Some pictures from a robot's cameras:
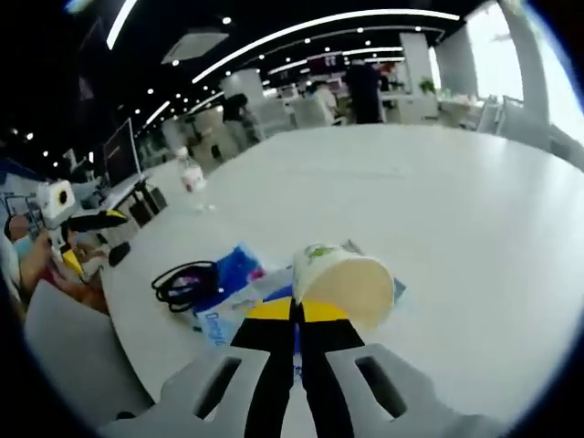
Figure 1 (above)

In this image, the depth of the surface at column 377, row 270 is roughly 10.6 cm.
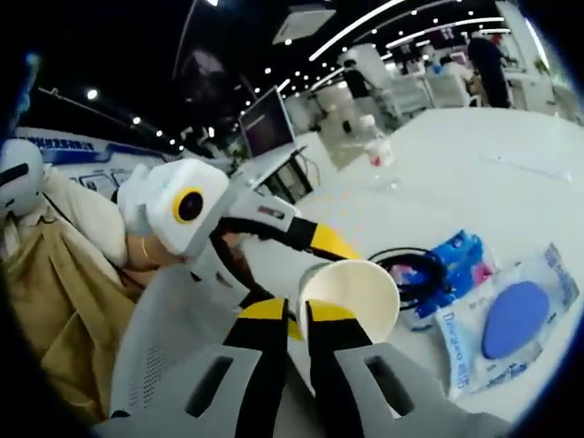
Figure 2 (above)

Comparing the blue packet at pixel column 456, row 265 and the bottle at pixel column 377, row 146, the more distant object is the bottle.
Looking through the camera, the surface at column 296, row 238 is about 15.1 cm away.
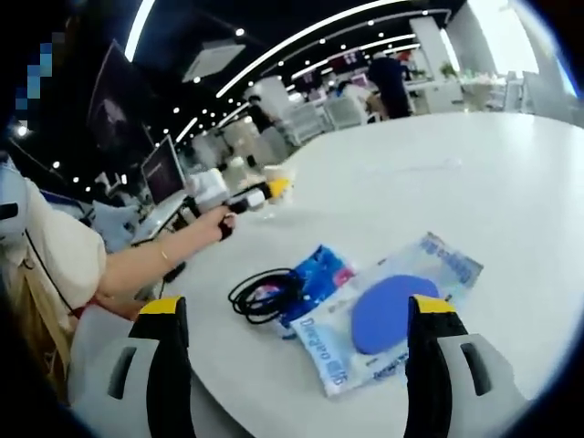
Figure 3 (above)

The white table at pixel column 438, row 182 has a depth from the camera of 31.0 cm.
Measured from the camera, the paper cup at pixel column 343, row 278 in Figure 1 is 10.3 cm away.
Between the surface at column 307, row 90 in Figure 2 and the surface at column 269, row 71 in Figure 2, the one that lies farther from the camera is the surface at column 307, row 90 in Figure 2.
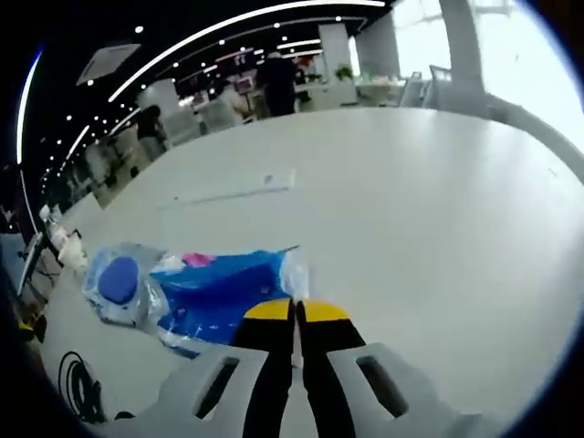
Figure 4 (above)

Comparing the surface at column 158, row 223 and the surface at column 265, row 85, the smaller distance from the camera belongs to the surface at column 158, row 223.
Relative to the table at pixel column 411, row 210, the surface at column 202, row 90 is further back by 226.7 cm.
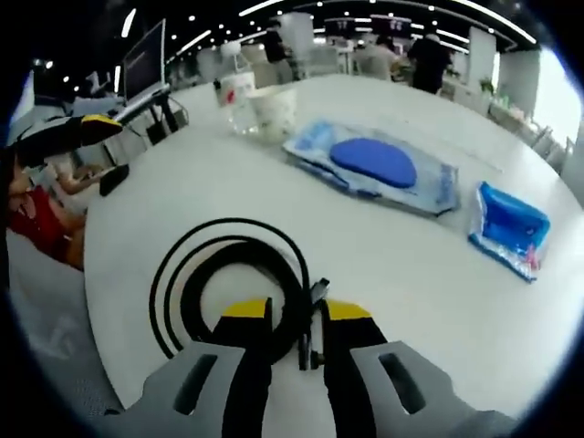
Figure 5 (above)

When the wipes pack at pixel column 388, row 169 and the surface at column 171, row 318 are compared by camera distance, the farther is the wipes pack at pixel column 388, row 169.
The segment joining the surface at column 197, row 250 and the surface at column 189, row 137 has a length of 33.5 cm.
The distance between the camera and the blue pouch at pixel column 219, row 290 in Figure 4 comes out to 13.0 cm.
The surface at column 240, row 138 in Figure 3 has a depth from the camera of 452.3 cm.
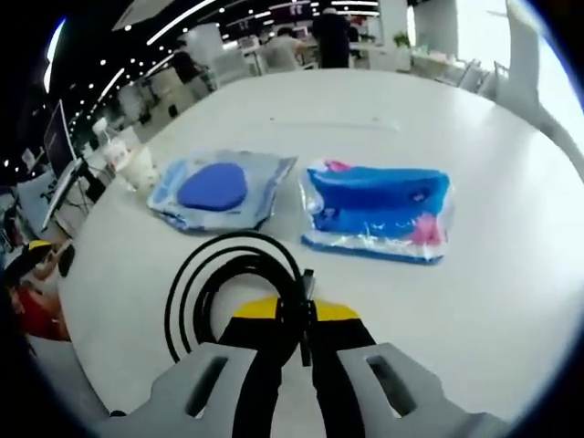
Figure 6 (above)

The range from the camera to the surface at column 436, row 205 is 14.1 cm.
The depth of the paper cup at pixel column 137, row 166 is 21.8 cm.
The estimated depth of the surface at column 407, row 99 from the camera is 35.7 cm.
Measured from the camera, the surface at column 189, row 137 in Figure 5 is 36.6 cm away.
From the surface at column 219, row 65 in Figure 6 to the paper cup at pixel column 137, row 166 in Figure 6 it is 278.0 cm.
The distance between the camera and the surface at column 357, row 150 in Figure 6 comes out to 23.8 cm.
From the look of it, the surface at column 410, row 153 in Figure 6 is 22.1 cm from the camera.
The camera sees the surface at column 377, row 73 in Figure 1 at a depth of 181.5 cm.
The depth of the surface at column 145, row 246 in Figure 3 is 26.4 cm.
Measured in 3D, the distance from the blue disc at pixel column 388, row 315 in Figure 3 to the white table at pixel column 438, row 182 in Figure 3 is 29.3 cm.
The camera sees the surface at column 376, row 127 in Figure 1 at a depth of 79.3 cm.
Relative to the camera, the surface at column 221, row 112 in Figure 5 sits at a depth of 47.7 cm.
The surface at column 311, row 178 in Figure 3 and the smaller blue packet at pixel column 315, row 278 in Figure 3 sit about 40.4 cm from each other.
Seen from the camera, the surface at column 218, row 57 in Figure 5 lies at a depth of 315.5 cm.
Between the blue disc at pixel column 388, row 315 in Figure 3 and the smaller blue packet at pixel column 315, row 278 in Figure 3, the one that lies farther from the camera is the smaller blue packet.
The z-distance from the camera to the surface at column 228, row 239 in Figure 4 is 21.1 cm.
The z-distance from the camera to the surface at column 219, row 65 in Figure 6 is 193.9 cm.
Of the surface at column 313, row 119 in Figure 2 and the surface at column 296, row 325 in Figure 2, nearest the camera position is the surface at column 296, row 325 in Figure 2.
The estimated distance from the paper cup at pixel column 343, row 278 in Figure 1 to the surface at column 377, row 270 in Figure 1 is 2.4 cm.
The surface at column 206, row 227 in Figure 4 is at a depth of 23.8 cm.
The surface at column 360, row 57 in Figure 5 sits 159.4 cm from the camera.
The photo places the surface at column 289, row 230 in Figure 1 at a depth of 32.4 cm.
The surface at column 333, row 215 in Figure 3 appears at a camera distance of 38.6 cm.
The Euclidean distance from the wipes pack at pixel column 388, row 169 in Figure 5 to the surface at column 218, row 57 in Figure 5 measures 509.2 cm.
